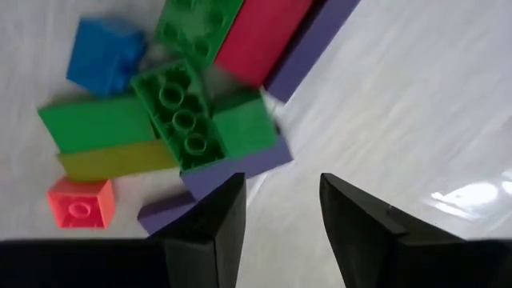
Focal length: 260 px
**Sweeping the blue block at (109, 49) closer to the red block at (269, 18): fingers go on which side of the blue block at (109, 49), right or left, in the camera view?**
Left

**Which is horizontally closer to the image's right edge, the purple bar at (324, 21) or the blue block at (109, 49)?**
The purple bar

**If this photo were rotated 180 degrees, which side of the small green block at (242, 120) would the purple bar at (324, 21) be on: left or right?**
Left

